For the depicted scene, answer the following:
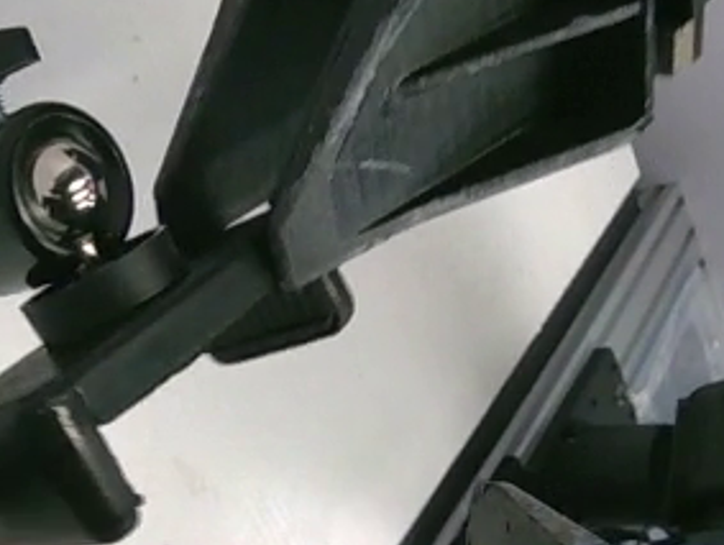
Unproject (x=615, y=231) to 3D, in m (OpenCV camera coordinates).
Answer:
(0.182, -0.028, 0.770)

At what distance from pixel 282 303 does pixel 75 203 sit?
46 mm

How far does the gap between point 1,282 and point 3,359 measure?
0.177 metres

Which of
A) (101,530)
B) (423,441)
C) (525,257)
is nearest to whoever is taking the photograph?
(101,530)

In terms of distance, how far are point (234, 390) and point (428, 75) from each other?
27.7 cm

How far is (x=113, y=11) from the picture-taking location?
1.310ft

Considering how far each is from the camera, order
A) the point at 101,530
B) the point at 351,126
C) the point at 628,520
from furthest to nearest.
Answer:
the point at 628,520 → the point at 351,126 → the point at 101,530

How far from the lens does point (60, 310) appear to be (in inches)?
6.11

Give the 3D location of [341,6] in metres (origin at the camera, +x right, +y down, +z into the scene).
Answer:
(-0.004, -0.049, 0.196)

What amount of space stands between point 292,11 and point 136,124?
0.226 m

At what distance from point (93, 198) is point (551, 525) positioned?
0.088 metres

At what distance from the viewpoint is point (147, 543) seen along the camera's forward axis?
37.1cm

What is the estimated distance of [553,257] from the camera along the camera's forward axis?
2.201 feet

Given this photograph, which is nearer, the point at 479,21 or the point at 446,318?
the point at 479,21

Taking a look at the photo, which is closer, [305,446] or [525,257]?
[305,446]

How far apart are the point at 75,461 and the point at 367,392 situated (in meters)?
0.365

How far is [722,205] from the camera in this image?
83.8cm

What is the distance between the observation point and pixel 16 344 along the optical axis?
0.340 metres

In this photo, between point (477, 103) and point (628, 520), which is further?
point (628, 520)

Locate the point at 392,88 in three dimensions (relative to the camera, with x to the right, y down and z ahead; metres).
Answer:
(0.004, -0.028, 0.163)

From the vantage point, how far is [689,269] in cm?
84.5

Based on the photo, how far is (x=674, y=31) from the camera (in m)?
0.195

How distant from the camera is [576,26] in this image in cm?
18.0
